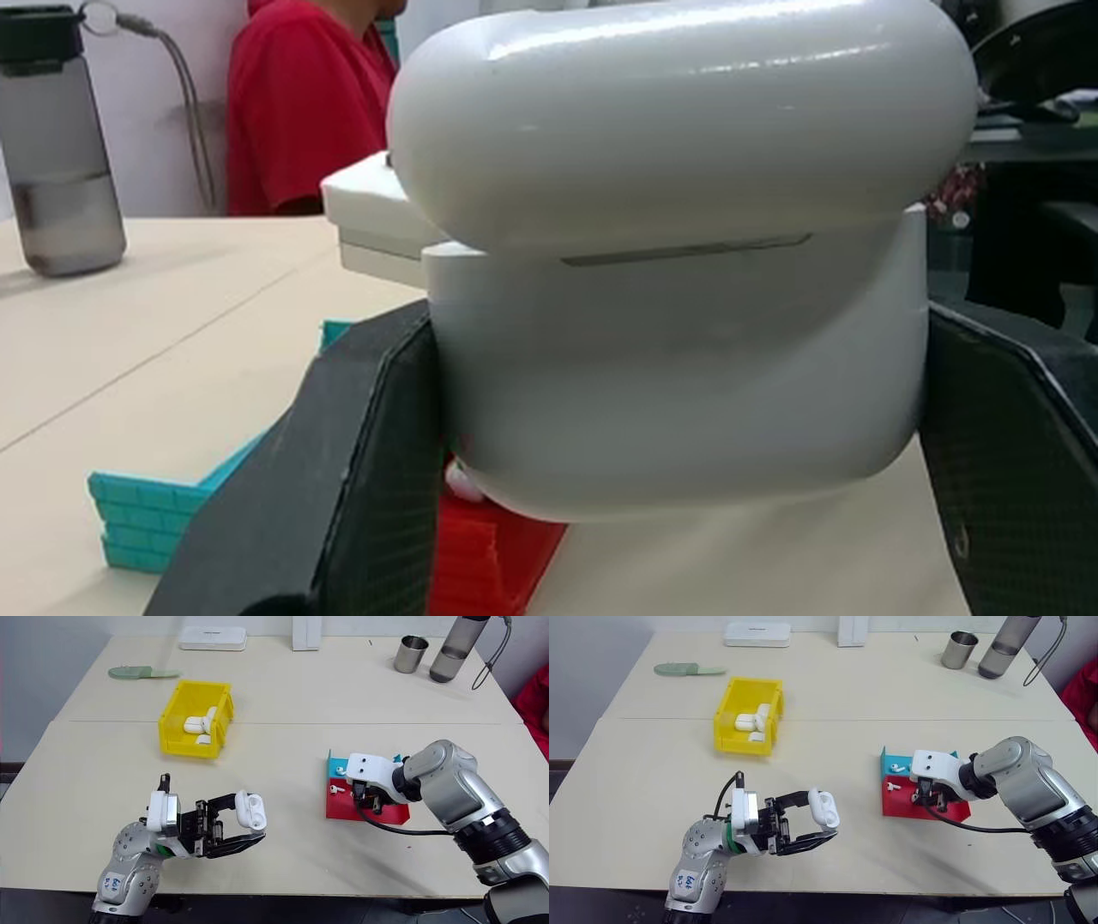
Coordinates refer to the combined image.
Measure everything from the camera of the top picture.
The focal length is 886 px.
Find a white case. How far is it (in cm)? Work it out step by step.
Pixel: (673, 236)
Edge pixels: (669, 0), (718, 503)
Span in the image = √((718 - 669)² + (503 - 0)²) = 505 px
Physical span ≈ 4.9 cm
Depth = focal length × physical span / span in the image = 886 × 4.9 / 505 = 8.6 cm
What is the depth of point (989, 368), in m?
0.08
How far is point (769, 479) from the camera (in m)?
0.09
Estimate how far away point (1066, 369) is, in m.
0.07
